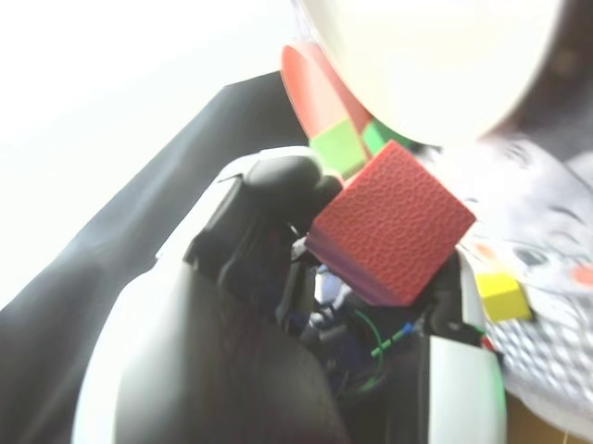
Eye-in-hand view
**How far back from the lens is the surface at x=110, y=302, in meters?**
0.554 m

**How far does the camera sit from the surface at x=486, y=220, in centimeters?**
19.6 cm

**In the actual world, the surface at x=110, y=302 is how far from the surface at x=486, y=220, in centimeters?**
58.8 cm

